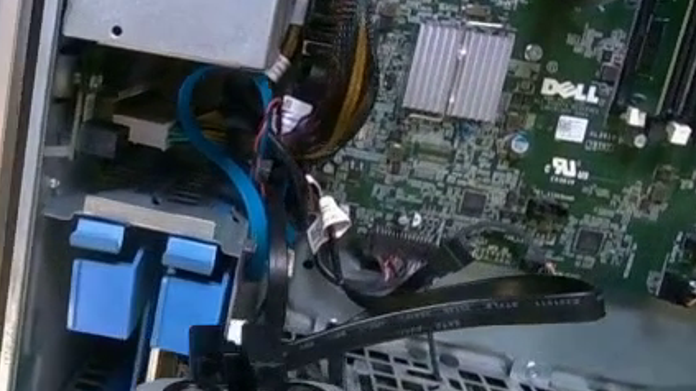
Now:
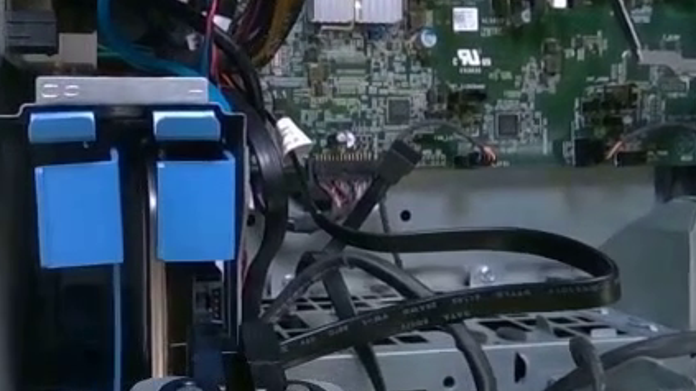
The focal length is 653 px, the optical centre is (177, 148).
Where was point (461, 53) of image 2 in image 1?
[557, 162]
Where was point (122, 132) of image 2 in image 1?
[151, 238]
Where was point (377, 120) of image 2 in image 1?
[448, 208]
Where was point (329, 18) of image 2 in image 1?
[420, 106]
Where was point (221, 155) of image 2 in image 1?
[217, 280]
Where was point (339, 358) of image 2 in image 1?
out of view
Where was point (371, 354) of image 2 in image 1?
out of view
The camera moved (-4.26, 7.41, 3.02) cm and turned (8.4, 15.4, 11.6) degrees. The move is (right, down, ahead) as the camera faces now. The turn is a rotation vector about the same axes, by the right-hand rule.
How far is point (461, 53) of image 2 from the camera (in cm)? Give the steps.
In image 1: (557, 162)
Lens distortion: small
Corrected for the turn = (557, 162) rotated by (-8.4, -15.4, -11.6) degrees = (357, 199)
Disparity in y = 199 - 53 = 146 px
Pixels from centre = 199 - 148 = 51 px
Depth = (focal length × move down - pixels from centre × move ahead) / disparity = (653 × 7.41 - 51 × 3.02) / 146 = (4838.73 - 154.02) / 146 = 4684.71 / 146 = 32.1 cm
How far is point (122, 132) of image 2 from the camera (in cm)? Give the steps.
In image 1: (151, 238)
Lens distortion: small
Corrected for the turn = (151, 238) rotated by (-8.4, -15.4, -11.6) degrees = (-3, 367)
Disparity in y = 367 - 132 = 235 px
Pixels from centre = 367 - 148 = 219 px
Depth = (focal length × move down - pixels from centre × move ahead) / disparity = (653 × 7.41 - 219 × 3.02) / 235 = (4838.73 - 661.38) / 235 = 4177.35 / 235 = 17.8 cm
